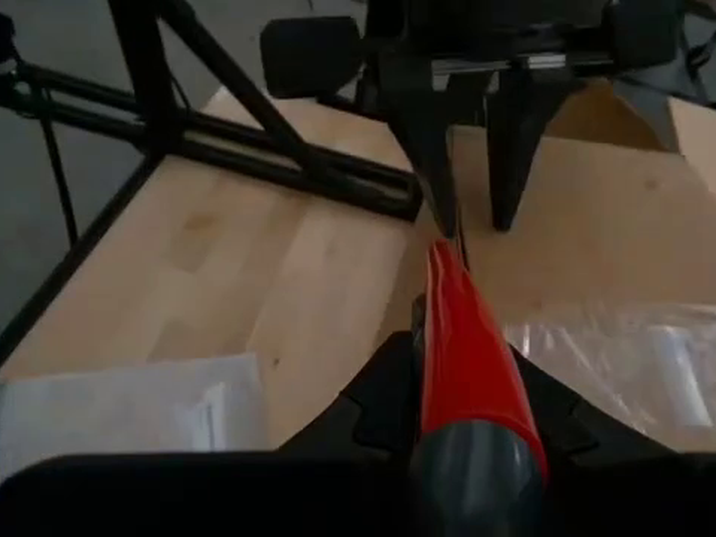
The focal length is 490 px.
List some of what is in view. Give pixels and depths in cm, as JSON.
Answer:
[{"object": "red-handled box cutter", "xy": [466, 351], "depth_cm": 7.8}]

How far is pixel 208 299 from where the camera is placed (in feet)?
1.820

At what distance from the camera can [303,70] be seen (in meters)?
0.200

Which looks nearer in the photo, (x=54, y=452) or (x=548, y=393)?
(x=548, y=393)

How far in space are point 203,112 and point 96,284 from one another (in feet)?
0.938

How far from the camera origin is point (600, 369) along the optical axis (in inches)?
8.29

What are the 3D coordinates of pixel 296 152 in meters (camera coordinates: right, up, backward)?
(-0.076, 0.145, -0.619)

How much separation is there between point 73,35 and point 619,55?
2320 millimetres

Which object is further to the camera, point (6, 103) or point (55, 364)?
point (6, 103)

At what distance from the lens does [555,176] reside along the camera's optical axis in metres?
0.301

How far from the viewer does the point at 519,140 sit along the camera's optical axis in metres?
0.232

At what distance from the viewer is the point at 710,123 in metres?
0.918

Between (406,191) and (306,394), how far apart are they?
12.42 inches

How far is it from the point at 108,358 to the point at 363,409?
503 millimetres

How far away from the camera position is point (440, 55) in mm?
215

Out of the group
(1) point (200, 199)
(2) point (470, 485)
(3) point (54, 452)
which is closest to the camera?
(2) point (470, 485)

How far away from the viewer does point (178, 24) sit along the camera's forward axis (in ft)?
1.717

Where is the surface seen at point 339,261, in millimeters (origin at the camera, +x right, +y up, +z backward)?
(-21, 8, -605)
